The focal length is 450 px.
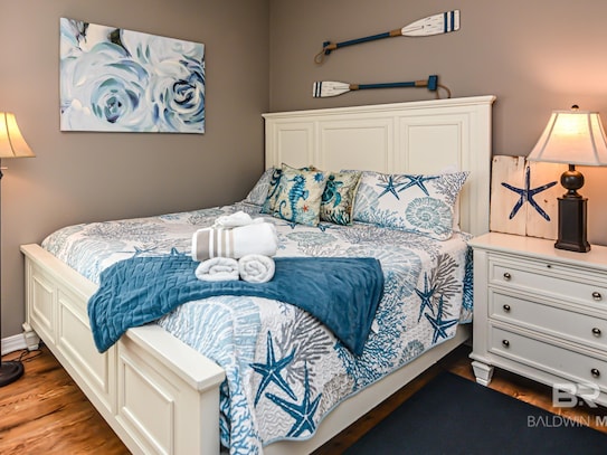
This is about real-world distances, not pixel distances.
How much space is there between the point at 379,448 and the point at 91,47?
2733 mm

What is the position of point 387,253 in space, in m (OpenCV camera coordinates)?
(0.38, 0.12, 2.08)

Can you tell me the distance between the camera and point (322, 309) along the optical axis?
1528 millimetres

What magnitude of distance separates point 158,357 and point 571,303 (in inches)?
68.3

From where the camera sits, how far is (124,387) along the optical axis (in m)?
1.63

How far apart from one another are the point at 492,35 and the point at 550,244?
121 centimetres

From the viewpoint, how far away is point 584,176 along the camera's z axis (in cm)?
225

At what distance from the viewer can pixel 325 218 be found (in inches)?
109

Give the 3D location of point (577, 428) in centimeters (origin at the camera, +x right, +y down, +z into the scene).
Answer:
(118, 86, 194)

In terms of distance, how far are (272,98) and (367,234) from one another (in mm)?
1948

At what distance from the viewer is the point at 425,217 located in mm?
2464

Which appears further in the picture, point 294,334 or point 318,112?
point 318,112

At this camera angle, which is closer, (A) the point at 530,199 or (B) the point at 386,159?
(A) the point at 530,199

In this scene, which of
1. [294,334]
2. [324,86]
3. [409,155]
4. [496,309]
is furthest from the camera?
[324,86]

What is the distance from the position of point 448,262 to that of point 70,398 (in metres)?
1.95

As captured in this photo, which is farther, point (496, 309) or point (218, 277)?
point (496, 309)

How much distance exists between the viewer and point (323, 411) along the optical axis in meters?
1.55

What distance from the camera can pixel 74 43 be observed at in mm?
2715

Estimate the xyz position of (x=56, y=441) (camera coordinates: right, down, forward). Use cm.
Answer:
(-100, 87, 185)

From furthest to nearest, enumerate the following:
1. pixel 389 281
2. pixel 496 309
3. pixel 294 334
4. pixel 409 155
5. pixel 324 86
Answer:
pixel 324 86
pixel 409 155
pixel 496 309
pixel 389 281
pixel 294 334

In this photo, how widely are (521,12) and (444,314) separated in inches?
65.6

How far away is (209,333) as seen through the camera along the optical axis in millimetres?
1334

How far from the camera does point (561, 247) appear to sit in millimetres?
2141
